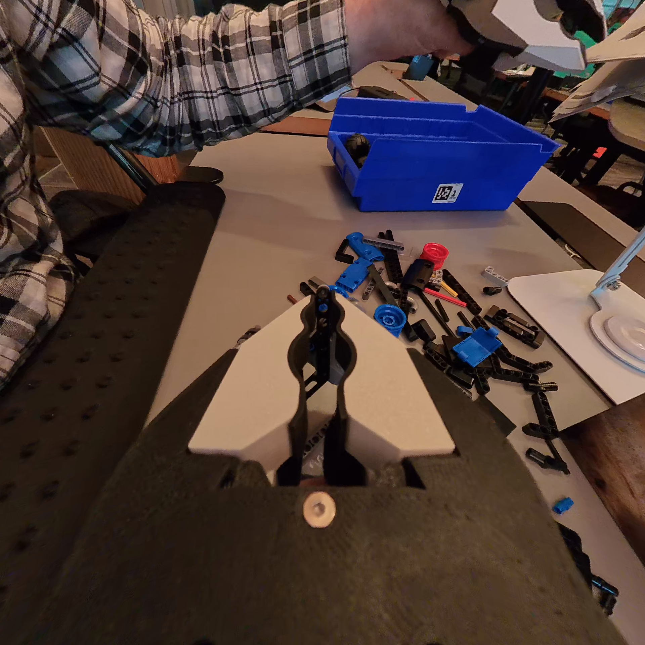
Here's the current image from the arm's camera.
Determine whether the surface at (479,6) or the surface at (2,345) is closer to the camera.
the surface at (2,345)
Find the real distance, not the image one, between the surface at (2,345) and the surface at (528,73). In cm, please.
326.9 cm
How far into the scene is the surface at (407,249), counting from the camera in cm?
36.6 cm
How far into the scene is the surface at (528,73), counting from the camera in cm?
209.2 cm
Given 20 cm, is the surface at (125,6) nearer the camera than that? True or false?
false
